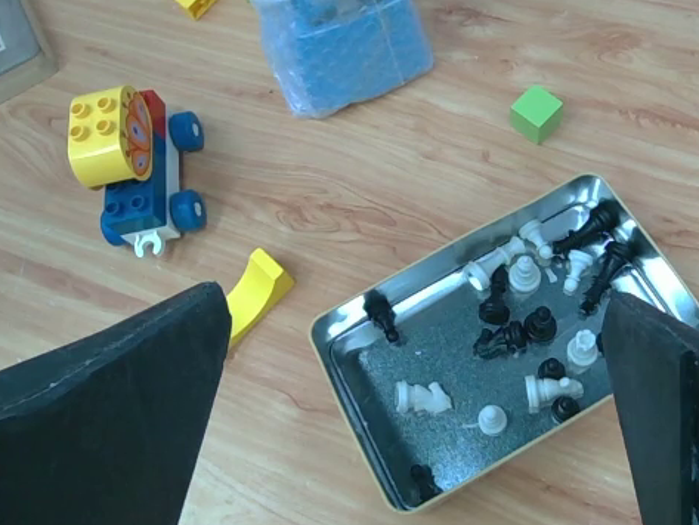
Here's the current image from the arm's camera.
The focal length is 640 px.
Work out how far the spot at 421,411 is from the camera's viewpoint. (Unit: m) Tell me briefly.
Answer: From the lens, the spot at 421,411 is about 0.370 m away.
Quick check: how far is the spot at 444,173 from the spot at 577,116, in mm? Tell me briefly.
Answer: A string stretched from the spot at 444,173 to the spot at 577,116 would measure 101 mm.
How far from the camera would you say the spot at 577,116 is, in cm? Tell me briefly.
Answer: From the lens, the spot at 577,116 is about 41.6 cm away.
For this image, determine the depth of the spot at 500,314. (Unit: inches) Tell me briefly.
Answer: The spot at 500,314 lies at roughly 14.5 in from the camera.
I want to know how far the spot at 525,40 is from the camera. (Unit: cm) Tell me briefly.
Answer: Relative to the camera, the spot at 525,40 sits at a depth of 44.6 cm.
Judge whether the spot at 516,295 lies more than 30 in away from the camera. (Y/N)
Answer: N
